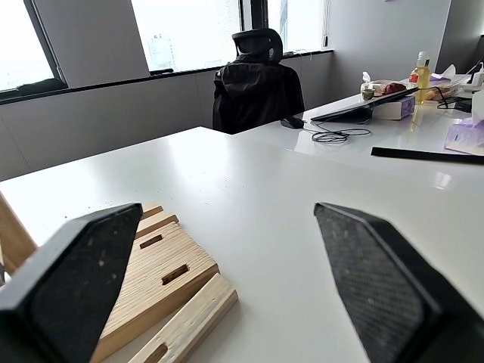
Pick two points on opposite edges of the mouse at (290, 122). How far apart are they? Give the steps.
Physical span ≈ 8.7 cm
Edges: (280, 122), (303, 122)
Span in pixels = 303 − 280 = 23 px
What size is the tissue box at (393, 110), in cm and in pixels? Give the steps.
Physical span ≈ 15.3 cm
Edges: (373, 117), (415, 104)
Span in pixels = √((415 − 373)² + (117 − 104)²) = 44 px
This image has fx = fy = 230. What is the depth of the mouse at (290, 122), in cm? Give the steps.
Depth = focal length × physical span ÷ span in pixels = 230 × 8.7 ÷ 23 = 87.0 cm
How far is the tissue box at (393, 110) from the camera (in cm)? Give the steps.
Depth = focal length × physical span ÷ span in pixels = 230 × 15.3 ÷ 44 = 80.0 cm
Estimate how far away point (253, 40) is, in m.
1.015
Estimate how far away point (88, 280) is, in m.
0.067
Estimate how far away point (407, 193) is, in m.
0.426
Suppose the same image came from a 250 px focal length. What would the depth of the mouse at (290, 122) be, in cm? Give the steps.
Depth = focal length × physical span ÷ span in pixels = 250 × 8.7 ÷ 23 = 94.6 cm
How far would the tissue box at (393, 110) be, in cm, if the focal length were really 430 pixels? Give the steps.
Depth = focal length × physical span ÷ span in pixels = 430 × 15.3 ÷ 44 = 149.5 cm
